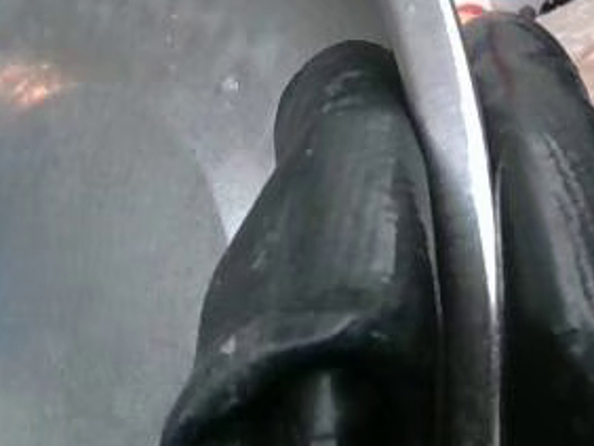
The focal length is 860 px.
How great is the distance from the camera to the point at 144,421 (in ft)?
0.443

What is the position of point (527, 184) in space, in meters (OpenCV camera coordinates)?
(0.018, -0.003, 0.064)

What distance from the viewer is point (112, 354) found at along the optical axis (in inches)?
5.58

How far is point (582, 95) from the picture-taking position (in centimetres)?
7.3

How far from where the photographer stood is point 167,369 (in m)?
0.132

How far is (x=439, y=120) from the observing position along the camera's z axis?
0.227 feet

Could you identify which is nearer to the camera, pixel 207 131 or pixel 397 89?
pixel 397 89

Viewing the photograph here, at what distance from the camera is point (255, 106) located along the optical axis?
12.7cm

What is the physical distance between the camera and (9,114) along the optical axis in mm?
175

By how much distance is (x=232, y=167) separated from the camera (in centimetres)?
13.0

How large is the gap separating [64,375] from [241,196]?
0.049 metres

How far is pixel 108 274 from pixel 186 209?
2.0cm

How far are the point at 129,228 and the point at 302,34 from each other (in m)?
0.045

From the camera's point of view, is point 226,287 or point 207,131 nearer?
point 226,287

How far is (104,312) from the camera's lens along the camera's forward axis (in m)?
0.145

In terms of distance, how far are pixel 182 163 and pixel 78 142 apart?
0.029 m

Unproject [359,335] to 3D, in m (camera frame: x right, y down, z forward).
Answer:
(0.005, 0.009, 0.066)

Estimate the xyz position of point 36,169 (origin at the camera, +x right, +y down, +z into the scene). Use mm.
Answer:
(-48, -10, 165)
